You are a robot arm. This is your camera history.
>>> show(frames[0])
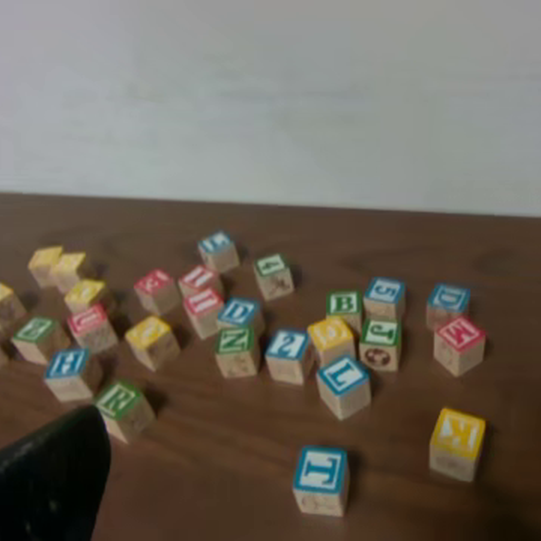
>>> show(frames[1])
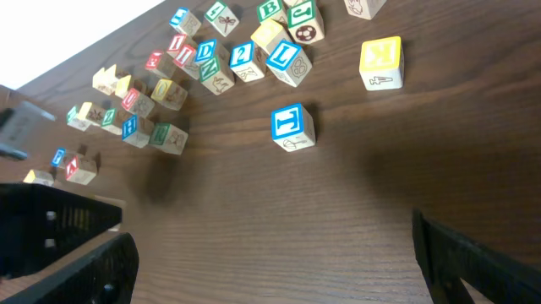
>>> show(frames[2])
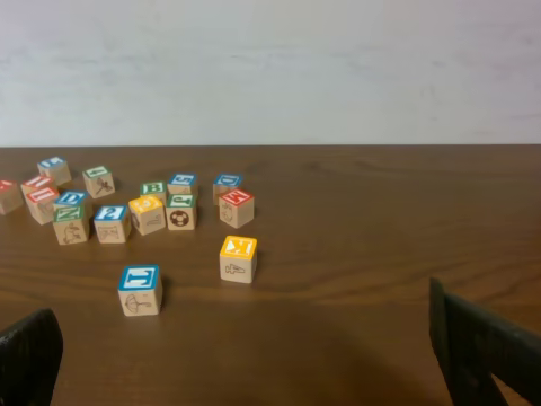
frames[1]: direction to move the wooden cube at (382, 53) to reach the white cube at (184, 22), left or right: left
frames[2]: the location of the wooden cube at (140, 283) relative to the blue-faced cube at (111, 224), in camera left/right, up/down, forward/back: 0.050 m right, 0.044 m down and 0.080 m back
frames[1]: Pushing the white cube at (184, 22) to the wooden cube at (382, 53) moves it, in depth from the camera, closer
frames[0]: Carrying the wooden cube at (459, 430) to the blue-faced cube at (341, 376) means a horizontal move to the left in the frame.
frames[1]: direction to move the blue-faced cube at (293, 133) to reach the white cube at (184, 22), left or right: left
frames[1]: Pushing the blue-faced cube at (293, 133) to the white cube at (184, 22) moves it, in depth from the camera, farther
